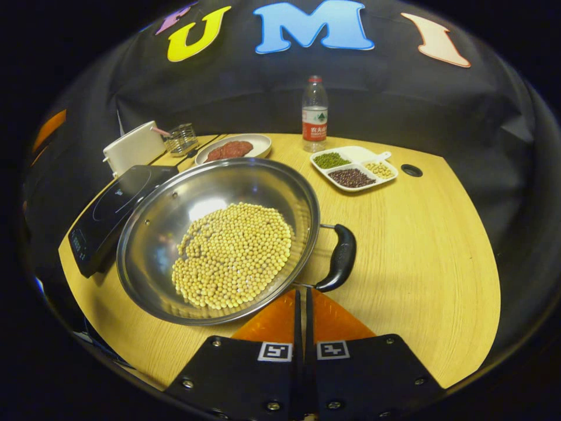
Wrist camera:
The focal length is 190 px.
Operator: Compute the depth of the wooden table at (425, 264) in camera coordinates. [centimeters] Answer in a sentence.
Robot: The camera is separated from the wooden table at (425, 264) by 18.3 cm.
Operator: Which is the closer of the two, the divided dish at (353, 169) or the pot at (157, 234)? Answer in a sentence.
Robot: Between the divided dish at (353, 169) and the pot at (157, 234), the lens is nearest to the pot.
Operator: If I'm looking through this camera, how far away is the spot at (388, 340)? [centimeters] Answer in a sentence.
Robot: The distance between the lens and the spot at (388, 340) is 5.5 cm.
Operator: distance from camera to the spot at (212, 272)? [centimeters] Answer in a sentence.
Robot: From where the picture was taken, the spot at (212, 272) is about 20.7 cm away.
